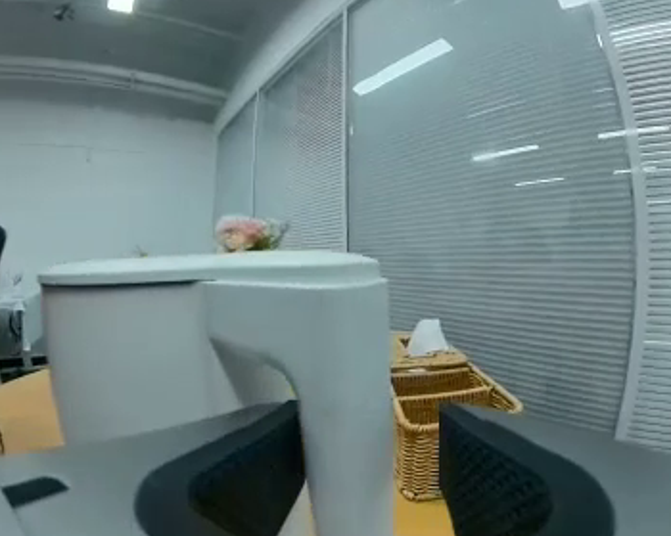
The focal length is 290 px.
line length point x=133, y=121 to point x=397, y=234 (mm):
3205
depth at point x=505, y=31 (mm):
697
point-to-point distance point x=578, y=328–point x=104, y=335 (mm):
916
